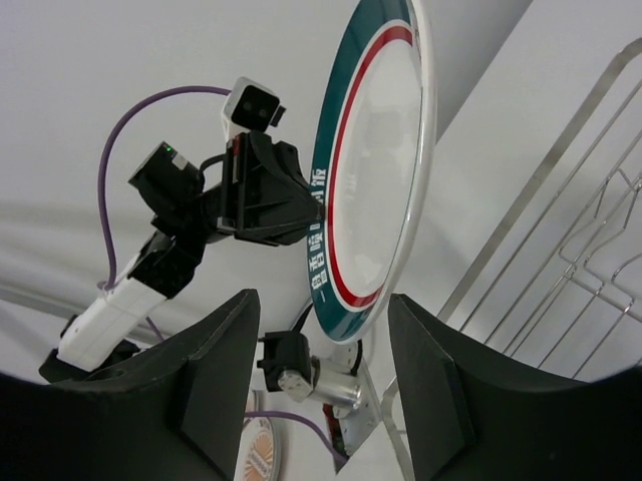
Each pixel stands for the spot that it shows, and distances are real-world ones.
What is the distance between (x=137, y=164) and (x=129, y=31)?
235 millimetres

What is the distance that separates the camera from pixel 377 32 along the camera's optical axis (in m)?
0.22

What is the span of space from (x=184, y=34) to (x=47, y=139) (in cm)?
32.0

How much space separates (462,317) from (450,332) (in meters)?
0.43

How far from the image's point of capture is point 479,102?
0.66m

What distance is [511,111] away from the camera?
1.900 ft

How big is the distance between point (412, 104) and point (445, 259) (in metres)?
0.41

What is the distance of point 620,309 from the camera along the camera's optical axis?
34.0cm

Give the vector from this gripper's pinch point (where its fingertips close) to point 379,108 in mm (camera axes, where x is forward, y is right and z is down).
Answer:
(89, 34, -104)

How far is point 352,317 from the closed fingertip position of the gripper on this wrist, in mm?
69

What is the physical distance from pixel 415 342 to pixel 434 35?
0.79 metres

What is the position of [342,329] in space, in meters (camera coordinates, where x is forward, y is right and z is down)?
(0.222, 0.008, 0.047)

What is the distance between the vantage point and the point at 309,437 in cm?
70.6

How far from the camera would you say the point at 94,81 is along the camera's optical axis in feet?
2.27

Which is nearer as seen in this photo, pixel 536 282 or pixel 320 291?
pixel 320 291

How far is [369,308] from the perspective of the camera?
7.16 inches

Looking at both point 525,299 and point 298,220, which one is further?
point 525,299

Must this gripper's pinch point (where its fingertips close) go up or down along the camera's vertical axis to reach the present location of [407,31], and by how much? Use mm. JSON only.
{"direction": "up", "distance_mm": 126}

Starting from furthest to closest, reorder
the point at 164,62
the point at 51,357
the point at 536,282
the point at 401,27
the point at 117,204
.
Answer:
the point at 117,204, the point at 164,62, the point at 51,357, the point at 536,282, the point at 401,27

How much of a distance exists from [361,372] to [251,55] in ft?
1.93

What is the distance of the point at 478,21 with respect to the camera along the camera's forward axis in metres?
0.74

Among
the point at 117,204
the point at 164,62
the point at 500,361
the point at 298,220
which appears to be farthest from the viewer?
the point at 117,204

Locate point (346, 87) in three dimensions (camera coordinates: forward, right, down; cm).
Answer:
(27.1, 1.3, -10.9)

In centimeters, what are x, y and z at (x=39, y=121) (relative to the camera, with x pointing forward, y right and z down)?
(70.4, -52.1, -22.3)

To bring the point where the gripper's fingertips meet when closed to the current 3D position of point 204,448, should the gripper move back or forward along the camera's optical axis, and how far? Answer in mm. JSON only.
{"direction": "back", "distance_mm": 63}

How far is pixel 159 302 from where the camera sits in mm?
468
